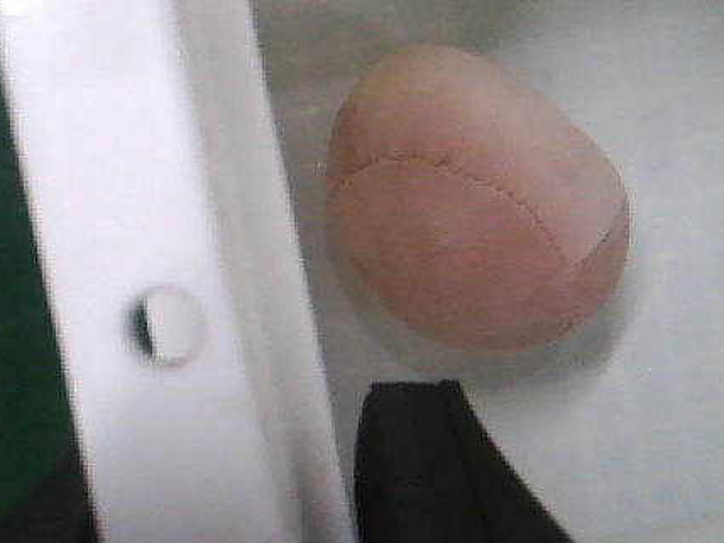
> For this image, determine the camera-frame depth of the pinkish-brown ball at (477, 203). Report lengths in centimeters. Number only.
20.8
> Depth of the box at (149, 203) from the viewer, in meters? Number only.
0.067
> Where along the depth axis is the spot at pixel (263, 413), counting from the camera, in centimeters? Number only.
7.2
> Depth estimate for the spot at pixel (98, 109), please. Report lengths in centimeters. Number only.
6.6
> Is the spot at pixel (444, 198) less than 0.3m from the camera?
yes
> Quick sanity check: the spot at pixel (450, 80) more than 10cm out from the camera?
yes
